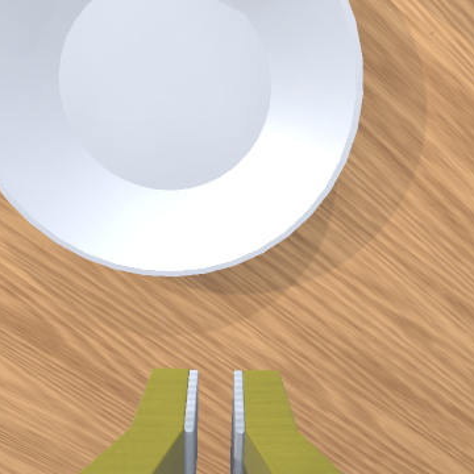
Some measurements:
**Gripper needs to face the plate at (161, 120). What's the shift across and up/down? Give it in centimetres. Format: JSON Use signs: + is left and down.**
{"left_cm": 2.7, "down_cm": -2.6}

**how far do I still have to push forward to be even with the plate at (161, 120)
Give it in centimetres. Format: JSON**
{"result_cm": 16.4}

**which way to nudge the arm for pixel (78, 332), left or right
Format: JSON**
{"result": "left"}

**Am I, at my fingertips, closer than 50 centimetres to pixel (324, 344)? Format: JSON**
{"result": true}

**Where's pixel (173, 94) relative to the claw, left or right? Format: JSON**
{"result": "left"}

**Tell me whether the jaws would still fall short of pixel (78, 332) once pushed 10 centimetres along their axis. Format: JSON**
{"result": true}

